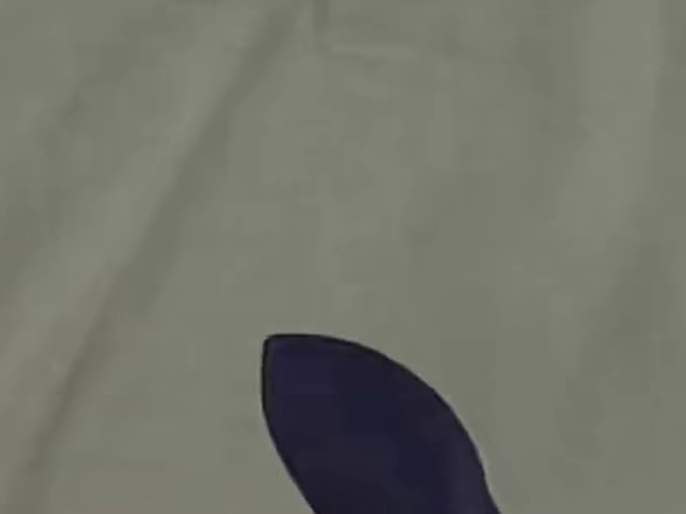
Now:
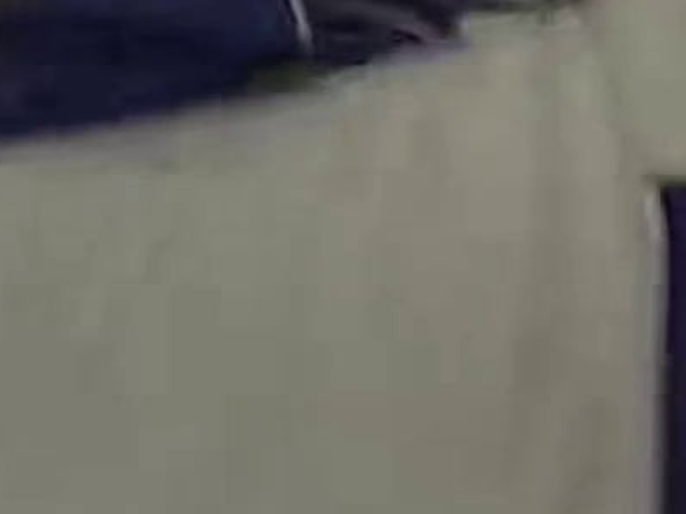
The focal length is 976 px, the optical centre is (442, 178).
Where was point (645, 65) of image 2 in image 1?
out of view
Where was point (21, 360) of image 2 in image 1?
out of view
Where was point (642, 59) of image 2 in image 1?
out of view
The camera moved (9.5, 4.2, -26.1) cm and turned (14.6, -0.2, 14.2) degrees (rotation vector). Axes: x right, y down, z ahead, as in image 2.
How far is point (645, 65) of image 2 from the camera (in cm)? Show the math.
Match in image 1: out of view, so can't triangulate
Depth ≈ 73.7 cm
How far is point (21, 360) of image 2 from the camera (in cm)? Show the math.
Match in image 1: out of view, so can't triangulate
Depth ≈ 43.3 cm
